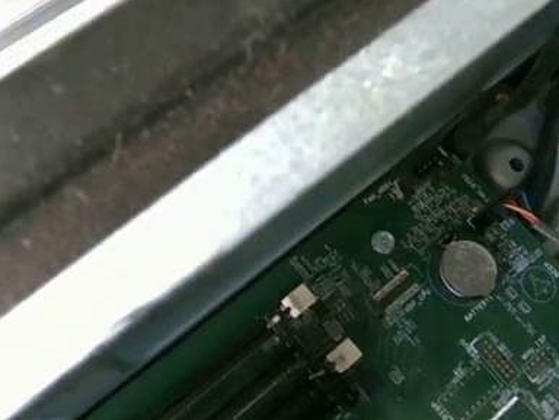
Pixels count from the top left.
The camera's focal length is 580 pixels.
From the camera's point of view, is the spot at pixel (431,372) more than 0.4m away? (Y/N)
N
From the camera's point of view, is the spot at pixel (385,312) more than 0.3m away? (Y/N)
N
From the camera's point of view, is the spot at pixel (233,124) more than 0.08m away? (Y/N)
N
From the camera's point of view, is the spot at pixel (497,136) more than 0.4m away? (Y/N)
N
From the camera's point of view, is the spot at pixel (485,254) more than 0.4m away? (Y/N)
N
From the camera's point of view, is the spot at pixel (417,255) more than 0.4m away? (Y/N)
N
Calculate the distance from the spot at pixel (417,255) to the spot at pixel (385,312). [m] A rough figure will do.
0.02m
